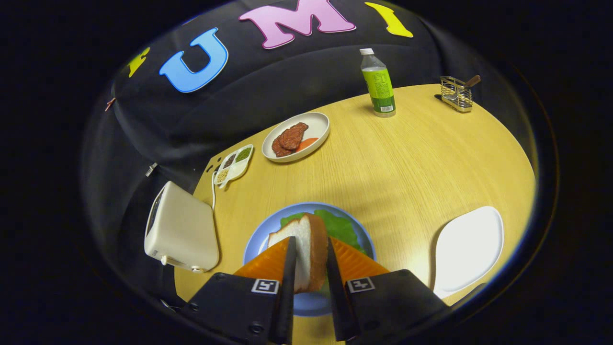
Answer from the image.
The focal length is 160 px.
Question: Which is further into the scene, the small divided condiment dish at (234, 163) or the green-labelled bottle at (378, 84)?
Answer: the small divided condiment dish

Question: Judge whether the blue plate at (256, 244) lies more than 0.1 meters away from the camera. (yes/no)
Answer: yes

